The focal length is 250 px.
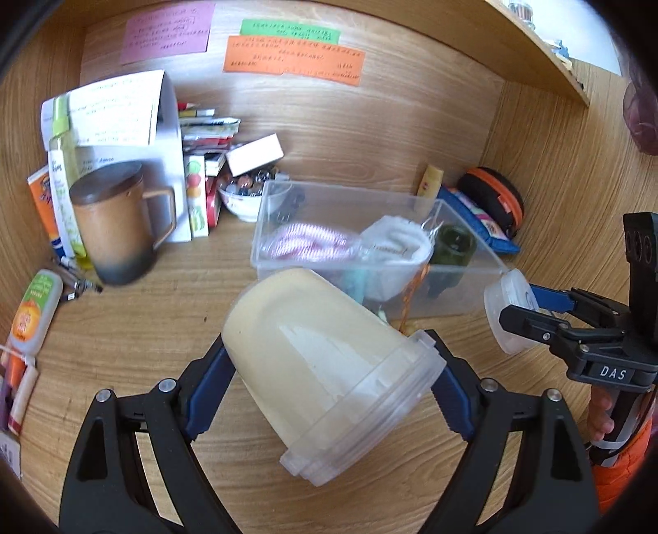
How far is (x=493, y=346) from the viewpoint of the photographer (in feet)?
0.787

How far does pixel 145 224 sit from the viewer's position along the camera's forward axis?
21.5cm

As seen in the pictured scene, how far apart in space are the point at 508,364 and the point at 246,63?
52.1 centimetres

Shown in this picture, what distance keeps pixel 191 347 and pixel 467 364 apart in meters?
0.203

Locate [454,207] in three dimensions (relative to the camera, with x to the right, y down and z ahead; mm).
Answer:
(226, -105, 410)

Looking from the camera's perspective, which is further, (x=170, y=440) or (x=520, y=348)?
(x=520, y=348)

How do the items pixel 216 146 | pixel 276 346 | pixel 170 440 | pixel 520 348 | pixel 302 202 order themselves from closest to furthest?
1. pixel 170 440
2. pixel 276 346
3. pixel 520 348
4. pixel 216 146
5. pixel 302 202

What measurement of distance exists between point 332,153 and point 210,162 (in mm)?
212

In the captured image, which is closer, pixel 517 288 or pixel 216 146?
pixel 517 288

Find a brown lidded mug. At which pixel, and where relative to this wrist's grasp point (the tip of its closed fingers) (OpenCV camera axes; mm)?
[117, 230], offset (-204, -69, 48)

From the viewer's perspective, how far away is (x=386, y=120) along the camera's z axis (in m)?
0.376

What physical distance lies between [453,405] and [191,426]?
0.087 m

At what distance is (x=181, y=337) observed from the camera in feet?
0.624

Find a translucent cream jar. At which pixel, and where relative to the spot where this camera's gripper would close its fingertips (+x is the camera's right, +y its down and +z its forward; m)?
(325, 366), offset (-0.001, -0.003, -0.056)

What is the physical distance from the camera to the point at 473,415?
2.34 inches

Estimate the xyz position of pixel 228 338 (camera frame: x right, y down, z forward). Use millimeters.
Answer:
(-41, 30, 95)

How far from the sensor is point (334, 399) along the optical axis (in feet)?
0.220

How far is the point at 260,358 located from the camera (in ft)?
0.277

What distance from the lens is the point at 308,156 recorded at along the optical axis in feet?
1.271
